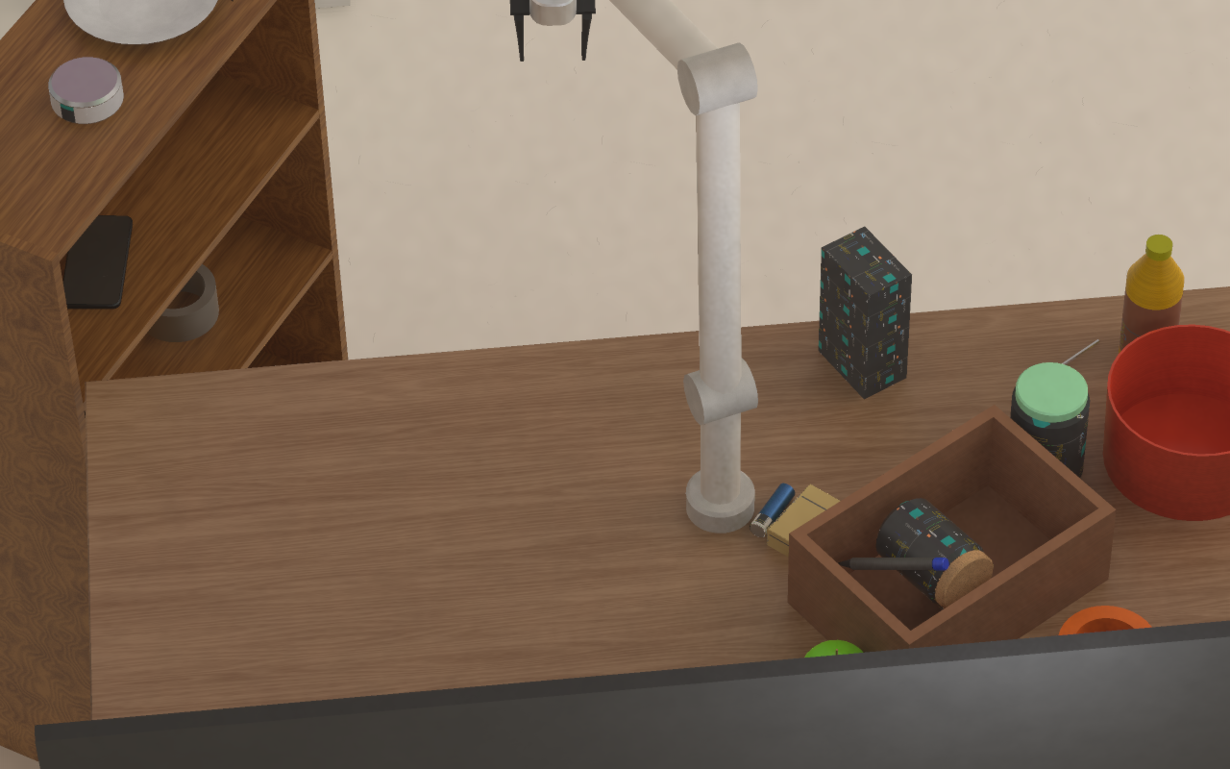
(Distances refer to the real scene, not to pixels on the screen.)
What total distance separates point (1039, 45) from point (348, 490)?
2.035m

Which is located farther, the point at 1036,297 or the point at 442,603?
the point at 1036,297

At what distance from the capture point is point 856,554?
4.665m

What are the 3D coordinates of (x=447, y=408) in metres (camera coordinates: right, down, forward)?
(-0.195, 0.027, 4.862)

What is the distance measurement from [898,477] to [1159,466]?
0.299m

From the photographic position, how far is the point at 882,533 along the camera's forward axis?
4584mm

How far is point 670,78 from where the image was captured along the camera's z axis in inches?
252.70

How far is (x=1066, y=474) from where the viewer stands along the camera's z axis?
4.620 meters

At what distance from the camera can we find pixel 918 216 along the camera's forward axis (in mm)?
6211

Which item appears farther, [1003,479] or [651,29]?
[1003,479]

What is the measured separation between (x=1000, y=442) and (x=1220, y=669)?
66.3 centimetres

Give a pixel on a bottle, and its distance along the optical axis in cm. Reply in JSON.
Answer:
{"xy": [1151, 291], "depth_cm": 478.1}

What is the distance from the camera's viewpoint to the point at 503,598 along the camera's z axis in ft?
15.319

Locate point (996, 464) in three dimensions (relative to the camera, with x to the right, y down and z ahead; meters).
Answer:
(0.431, 0.091, 4.728)

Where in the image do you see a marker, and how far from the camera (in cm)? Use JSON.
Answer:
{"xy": [897, 563], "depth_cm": 455.0}

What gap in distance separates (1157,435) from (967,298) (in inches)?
51.36

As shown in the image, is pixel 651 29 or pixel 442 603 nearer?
pixel 651 29

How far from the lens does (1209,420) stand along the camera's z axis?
189.96 inches

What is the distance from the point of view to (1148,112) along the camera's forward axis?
6.351 meters
